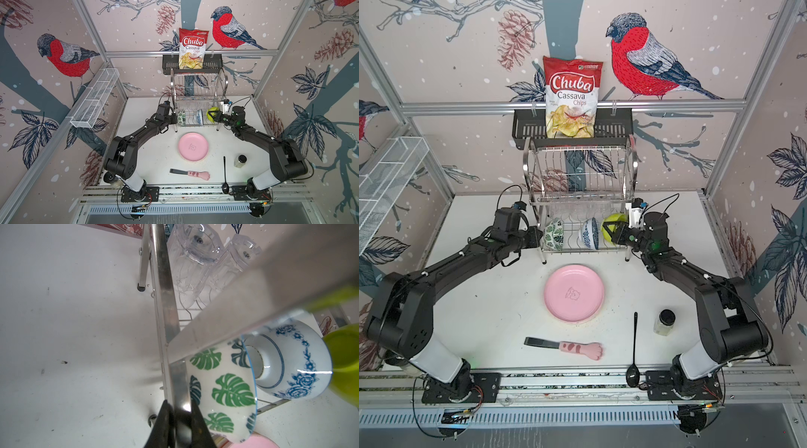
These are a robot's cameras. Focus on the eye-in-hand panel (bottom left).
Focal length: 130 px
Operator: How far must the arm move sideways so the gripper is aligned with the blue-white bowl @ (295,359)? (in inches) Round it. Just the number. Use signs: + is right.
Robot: 5
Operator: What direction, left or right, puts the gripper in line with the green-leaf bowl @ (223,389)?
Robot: right
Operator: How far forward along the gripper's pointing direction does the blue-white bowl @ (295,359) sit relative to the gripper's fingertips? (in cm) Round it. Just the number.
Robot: 6
